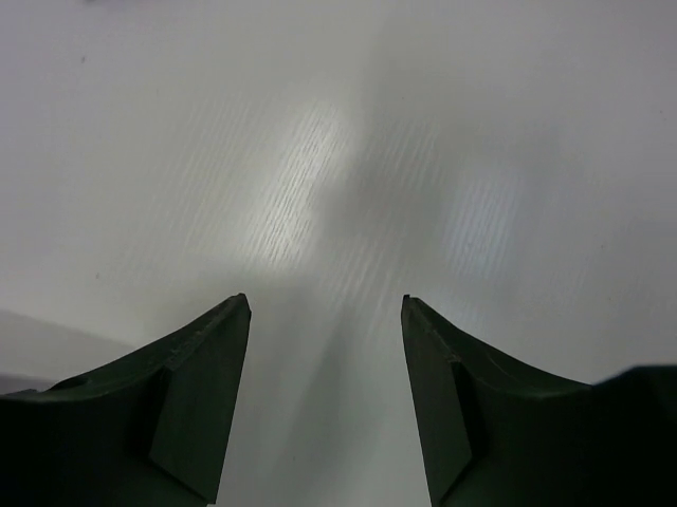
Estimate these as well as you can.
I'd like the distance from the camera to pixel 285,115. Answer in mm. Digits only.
243
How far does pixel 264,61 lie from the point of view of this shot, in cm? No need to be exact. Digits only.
24
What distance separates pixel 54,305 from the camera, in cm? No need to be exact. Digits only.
21
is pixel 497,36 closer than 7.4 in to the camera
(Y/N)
N
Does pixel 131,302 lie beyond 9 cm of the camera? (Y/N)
Y
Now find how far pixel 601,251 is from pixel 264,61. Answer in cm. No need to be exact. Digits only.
25
